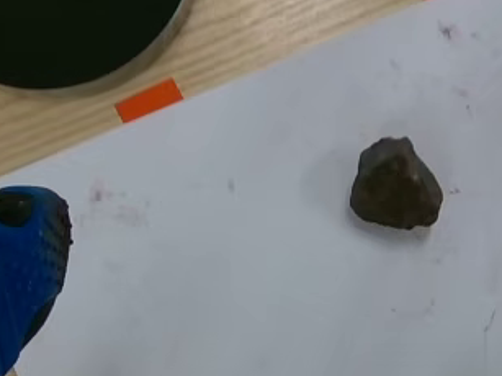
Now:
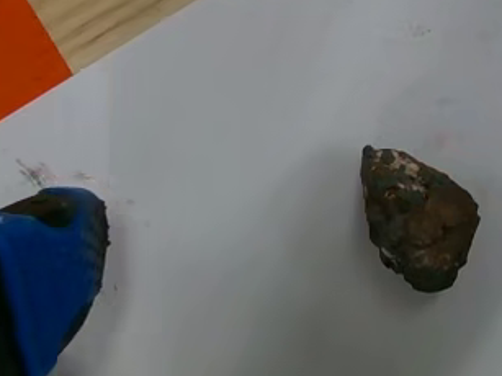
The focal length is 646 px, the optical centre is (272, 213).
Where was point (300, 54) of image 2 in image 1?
out of view
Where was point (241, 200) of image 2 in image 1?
out of view
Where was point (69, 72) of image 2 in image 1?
out of view
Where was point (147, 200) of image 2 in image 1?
out of view
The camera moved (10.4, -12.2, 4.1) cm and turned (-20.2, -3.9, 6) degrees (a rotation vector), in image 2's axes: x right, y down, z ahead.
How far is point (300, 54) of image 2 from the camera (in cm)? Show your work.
In image 1: out of view, so can't triangulate
Depth ~ 11.7 cm
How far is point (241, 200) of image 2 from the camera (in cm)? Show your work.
In image 1: out of view, so can't triangulate
Depth ~ 12.5 cm
